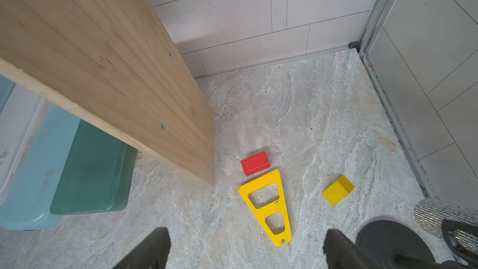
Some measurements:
(1) Right or left: which way to slide the gripper toward the yellow triangle?
(A) right
(B) left
Solution: A
(2) The red block located at 254,163, left or right of the fingertips, and how much (cm)?
Solution: 1.6 centimetres to the right
(3) How far forward of the tool tip is the small yellow block located at 338,190, along the tool axis?
(A) 11.4 centimetres
(B) 6.6 centimetres
(C) 19.9 centimetres
(D) 34.7 centimetres
Solution: C
(4) Q: lateral offset of the small yellow block located at 338,190 from the end effector's fingertips.
(A) 17.5 centimetres to the left
(B) 17.5 centimetres to the right
Solution: B
(5) Which way must you shift to be aligned with the microphone stand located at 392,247: left or right?
(A) left
(B) right
Solution: B
(6) The red block located at 254,163: still ahead of the fingertips after they advance 50 centimetres in the direction they face?
(A) Yes
(B) No
Solution: B
(7) How much reach is still needed along the approach axis to get level with the yellow triangle?
(A) 64.3 centimetres
(B) 117.5 centimetres
(C) 35.2 centimetres
(D) 19.3 centimetres
Solution: D
